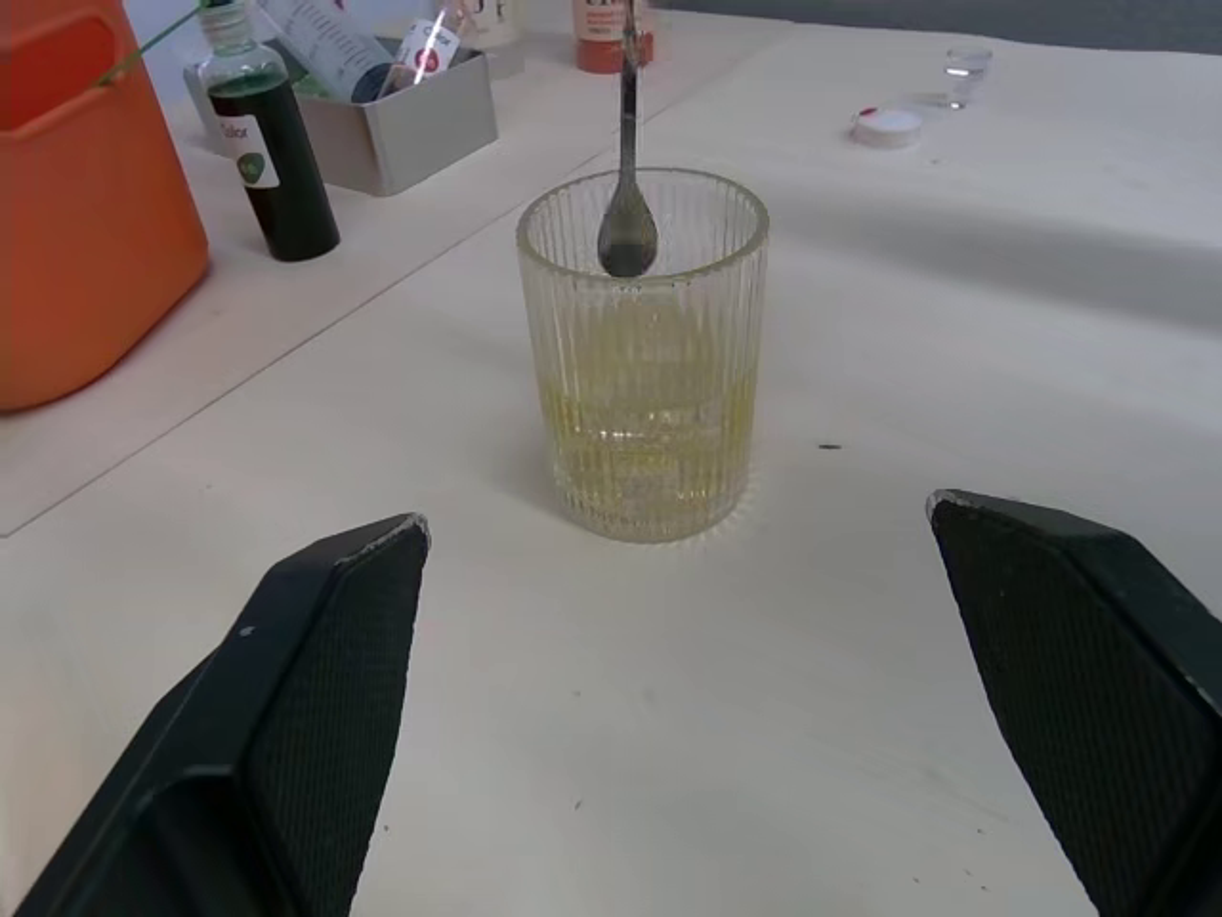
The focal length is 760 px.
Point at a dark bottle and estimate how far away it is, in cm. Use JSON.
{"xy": [273, 144], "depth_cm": 35.9}
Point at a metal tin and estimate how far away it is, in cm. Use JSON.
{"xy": [392, 115], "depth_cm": 43.2}
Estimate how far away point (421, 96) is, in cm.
44.4
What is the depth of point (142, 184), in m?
0.339
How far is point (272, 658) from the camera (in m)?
0.064
